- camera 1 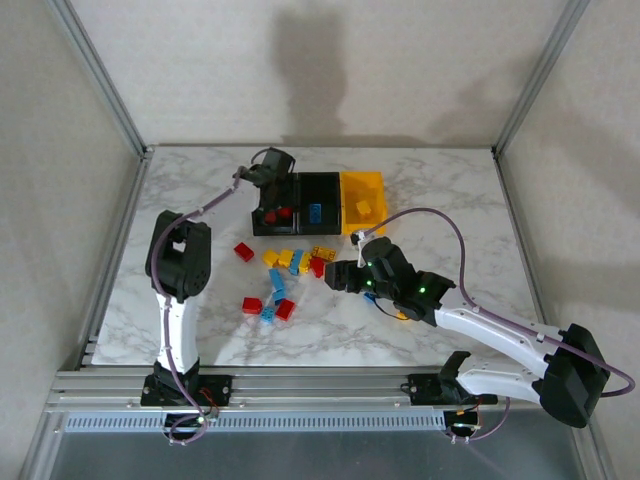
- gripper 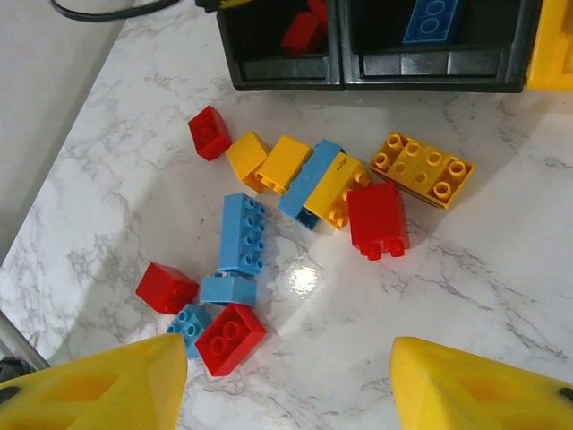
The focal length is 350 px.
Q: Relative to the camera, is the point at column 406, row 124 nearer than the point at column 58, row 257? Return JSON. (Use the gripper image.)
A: {"result": true}
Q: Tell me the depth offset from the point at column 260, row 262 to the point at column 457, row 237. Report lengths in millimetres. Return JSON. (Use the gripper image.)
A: {"result_mm": -63}
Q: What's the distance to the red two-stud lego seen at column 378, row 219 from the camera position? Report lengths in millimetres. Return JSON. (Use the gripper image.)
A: {"result_mm": 225}
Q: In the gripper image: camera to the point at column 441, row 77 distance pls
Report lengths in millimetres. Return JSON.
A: {"result_mm": 234}
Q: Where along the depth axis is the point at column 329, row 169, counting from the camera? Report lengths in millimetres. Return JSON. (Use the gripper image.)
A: {"result_mm": 256}
